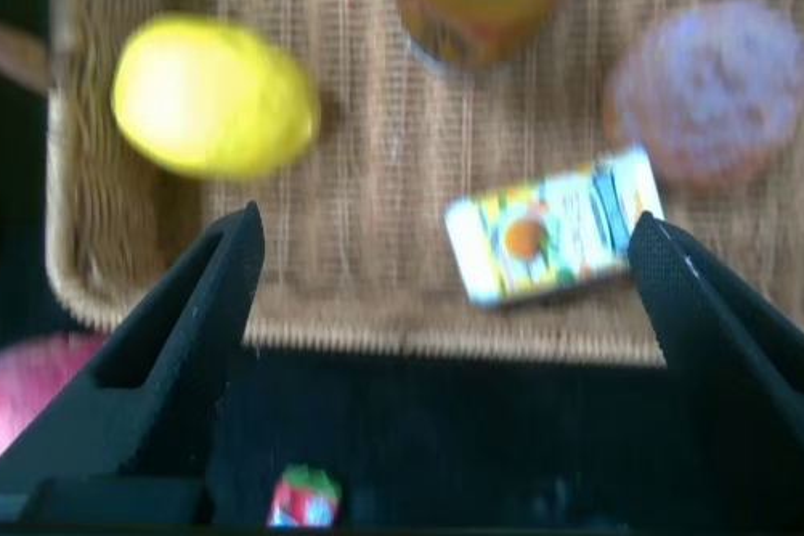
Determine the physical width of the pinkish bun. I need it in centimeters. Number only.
6.4

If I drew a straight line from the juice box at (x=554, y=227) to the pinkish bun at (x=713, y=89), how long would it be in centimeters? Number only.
7.2

